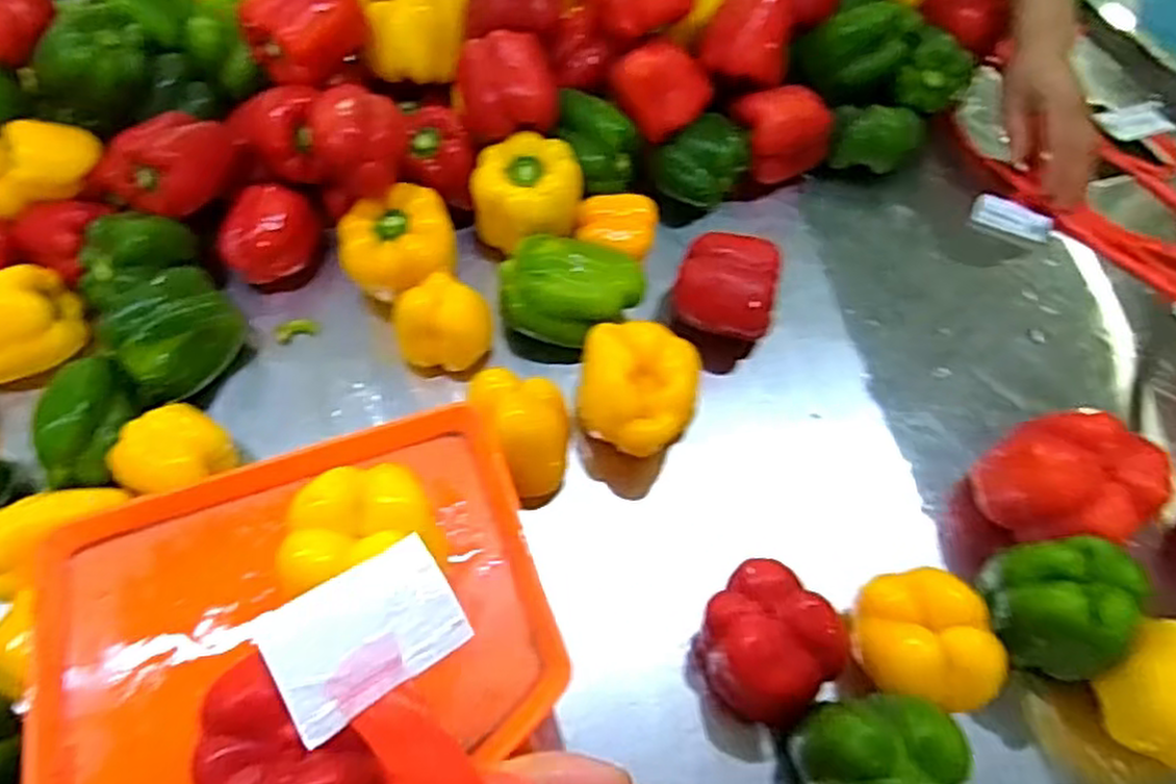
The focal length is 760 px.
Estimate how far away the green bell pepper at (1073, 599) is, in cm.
49.5
